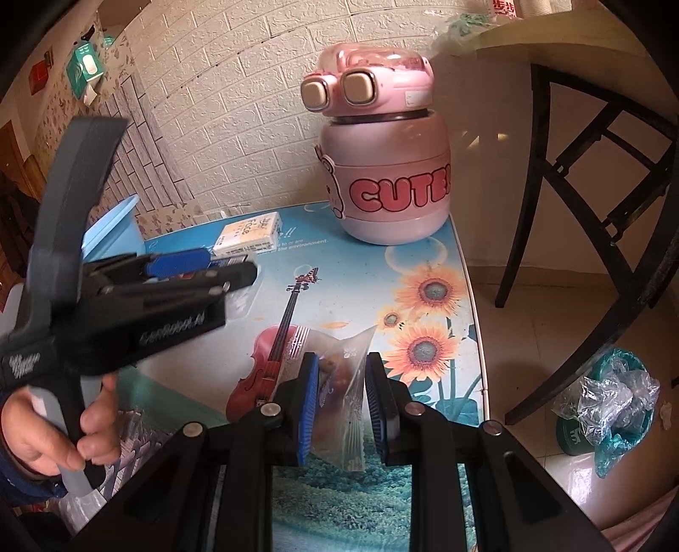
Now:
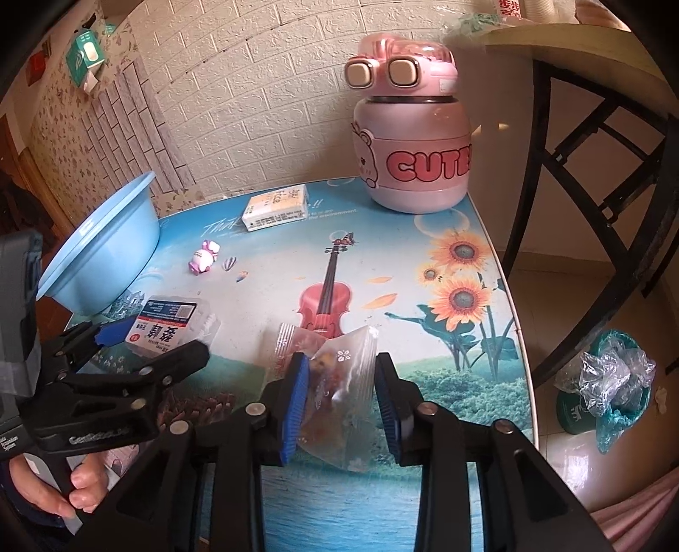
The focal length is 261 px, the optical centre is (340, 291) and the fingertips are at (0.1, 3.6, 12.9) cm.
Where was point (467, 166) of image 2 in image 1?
[444, 190]
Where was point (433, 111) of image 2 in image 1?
[403, 129]
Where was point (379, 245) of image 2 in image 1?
[342, 283]
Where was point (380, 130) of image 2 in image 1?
[340, 156]
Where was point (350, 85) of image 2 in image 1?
[307, 107]
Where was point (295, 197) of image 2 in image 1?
[264, 228]
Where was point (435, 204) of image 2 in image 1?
[410, 233]
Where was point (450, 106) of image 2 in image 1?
[423, 122]
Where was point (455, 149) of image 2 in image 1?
[427, 172]
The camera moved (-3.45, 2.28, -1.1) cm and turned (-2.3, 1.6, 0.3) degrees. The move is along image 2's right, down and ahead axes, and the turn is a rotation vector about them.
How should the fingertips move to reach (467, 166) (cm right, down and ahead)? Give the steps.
Match in image 1: (444, 190)
Lens distortion: too large to triangulate
Depth by eye ≈ 18.1 cm
Right of the camera ≈ 10.6 cm
Down from the camera ≈ -10.5 cm
Offset = (right, down, depth) − fingertips = (10.6, -10.5, 18.1) − (0.1, 3.6, 12.9) = (10.5, -14.1, 5.2) cm
Between the fingers? no
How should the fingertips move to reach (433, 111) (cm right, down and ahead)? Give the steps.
Match in image 1: (403, 129)
Lens distortion: too large to triangulate
Depth by eye ≈ 14.4 cm
Right of the camera ≈ 6.7 cm
Down from the camera ≈ -12.9 cm
Offset = (right, down, depth) − fingertips = (6.7, -12.9, 14.4) − (0.1, 3.6, 12.9) = (6.6, -16.5, 1.5) cm
Between the fingers? no
